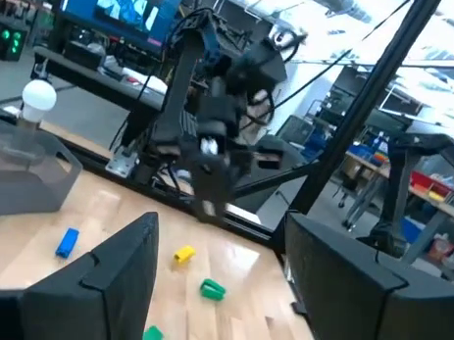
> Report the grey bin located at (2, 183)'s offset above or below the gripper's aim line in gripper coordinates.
down: 10.8 centimetres
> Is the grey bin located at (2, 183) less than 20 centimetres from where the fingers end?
no
